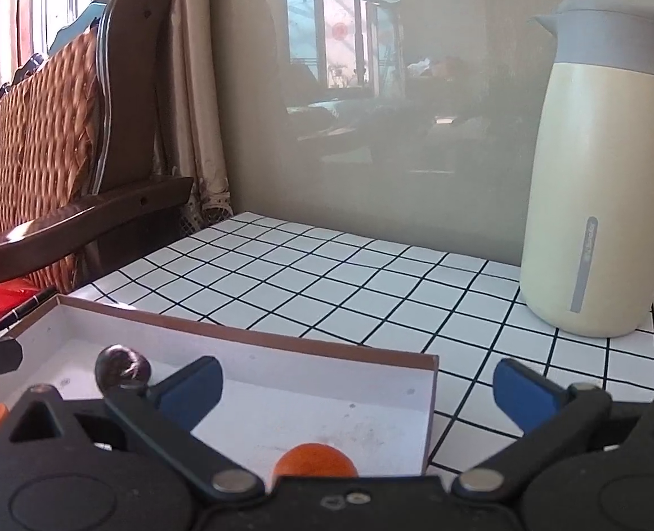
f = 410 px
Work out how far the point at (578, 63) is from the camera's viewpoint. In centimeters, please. 23.8 cm
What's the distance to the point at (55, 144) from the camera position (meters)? 0.611 m
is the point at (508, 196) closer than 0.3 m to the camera No
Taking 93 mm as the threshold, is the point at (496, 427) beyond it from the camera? Yes
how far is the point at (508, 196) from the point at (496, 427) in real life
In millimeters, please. 280 mm
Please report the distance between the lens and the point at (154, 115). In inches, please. 23.5 in
